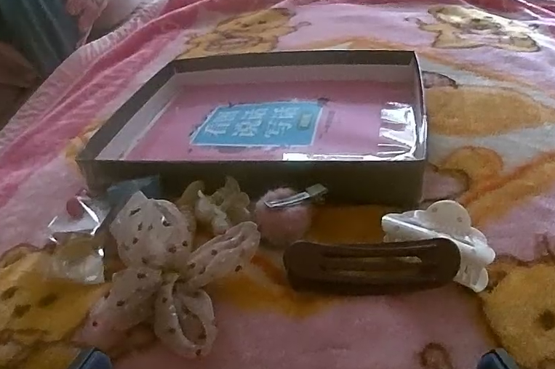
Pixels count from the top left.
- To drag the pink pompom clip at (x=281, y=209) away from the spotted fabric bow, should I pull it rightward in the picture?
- yes
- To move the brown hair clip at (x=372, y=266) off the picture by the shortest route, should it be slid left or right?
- right
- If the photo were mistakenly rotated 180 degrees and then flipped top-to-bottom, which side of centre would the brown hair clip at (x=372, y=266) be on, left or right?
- left
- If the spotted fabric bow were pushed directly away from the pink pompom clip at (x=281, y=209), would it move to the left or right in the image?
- left
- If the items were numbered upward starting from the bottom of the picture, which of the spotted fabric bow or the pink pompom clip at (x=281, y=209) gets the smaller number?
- the spotted fabric bow
